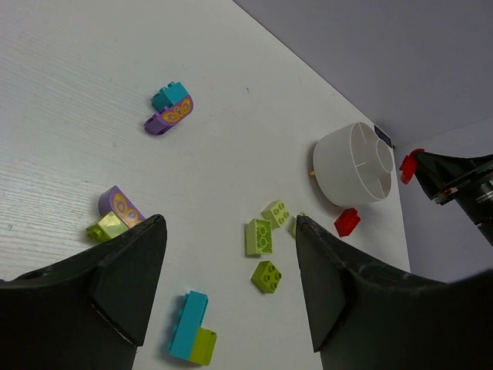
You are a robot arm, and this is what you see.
Ignore everything else; how wide is the lime brick near x=266, y=277? Answer in cm. Tell me briefly. Answer: 3.8 centimetres, roughly.
4 centimetres wide hole, the purple brick near x=162, y=121 pass or not Answer: Yes.
